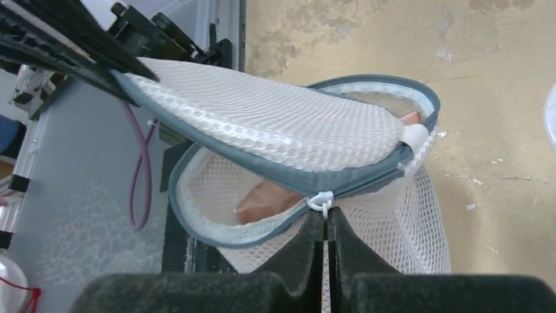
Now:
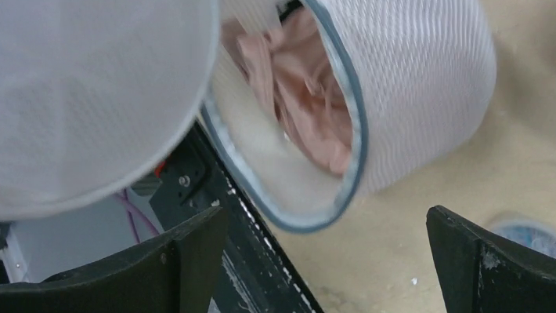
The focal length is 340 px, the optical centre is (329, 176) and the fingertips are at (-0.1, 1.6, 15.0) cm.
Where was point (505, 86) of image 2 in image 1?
[509, 229]
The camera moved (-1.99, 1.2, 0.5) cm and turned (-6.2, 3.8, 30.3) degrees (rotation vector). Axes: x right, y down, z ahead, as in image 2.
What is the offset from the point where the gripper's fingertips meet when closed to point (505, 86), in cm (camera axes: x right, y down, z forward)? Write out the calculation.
Same point in image 1: (509, 229)
Lens distortion: small
With the camera's turn undone = (509, 229) rotated by (6.2, -3.8, -30.3) degrees = (475, 103)
Shift in x = 475 − 505 = -30 px
Pixels from centre = 475 − 329 = 146 px
Depth = (focal length × move right − pixels from centre × move ahead) / shift = (340 × (-1.99) − 146 × 0.5) / (-30) = (-676.6 − 73) / (-30) = -749.6 / (-30) = 25.0 cm
Right of the camera ≈ 13.1 cm
Down from the camera ≈ -6.7 cm
Offset = (right, down, depth) − fingertips = (13.1, -6.7, 25.0) − (-0.1, 1.6, 15.0) = (13.2, -8.3, 10.0) cm
Between the fingers? no
